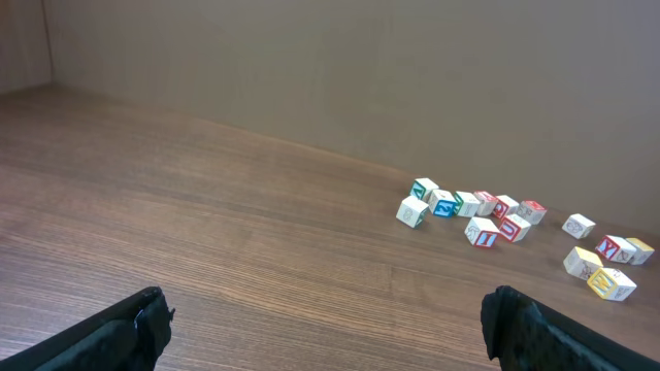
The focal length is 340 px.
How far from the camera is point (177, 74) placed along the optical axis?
59.5cm

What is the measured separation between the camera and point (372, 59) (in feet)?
1.80

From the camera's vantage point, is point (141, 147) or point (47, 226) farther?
point (141, 147)

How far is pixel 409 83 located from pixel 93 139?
494 mm

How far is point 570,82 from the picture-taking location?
53.3cm

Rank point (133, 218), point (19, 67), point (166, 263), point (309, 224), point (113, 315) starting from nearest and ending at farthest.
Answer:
point (113, 315), point (166, 263), point (133, 218), point (309, 224), point (19, 67)

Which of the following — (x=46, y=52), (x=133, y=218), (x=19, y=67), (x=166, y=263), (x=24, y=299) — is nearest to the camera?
(x=24, y=299)

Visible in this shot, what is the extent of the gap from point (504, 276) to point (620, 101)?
1.232ft

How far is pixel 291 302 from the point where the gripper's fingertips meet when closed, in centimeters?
23.0

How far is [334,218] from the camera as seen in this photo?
44.5 centimetres

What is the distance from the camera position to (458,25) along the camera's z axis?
51.2 centimetres

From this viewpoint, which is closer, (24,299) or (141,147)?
(24,299)

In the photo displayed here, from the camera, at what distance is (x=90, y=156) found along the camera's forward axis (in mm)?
440

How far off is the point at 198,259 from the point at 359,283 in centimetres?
16.5

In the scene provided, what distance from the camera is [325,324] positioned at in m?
0.30

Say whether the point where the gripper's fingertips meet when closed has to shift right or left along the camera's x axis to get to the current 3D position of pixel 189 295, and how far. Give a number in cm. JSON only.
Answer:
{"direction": "left", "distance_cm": 12.4}

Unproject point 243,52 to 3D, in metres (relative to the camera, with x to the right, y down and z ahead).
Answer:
(-0.149, -0.228, 0.566)

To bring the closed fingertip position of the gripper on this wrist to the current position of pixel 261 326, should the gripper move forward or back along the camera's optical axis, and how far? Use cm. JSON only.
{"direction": "forward", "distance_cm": 18.6}

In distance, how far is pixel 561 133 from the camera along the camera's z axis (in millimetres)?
573

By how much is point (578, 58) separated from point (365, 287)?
49.2 cm

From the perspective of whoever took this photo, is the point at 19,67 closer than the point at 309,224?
No

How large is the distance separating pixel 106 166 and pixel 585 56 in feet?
2.33

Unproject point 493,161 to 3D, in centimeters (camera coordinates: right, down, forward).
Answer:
(29.6, -4.6, 61.0)

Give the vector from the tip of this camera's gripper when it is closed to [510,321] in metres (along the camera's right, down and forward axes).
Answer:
(0.048, 0.001, -0.009)

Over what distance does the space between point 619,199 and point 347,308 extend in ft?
2.00

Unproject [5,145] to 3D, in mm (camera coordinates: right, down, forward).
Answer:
(-411, -51, 418)

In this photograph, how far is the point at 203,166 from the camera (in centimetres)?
48.4
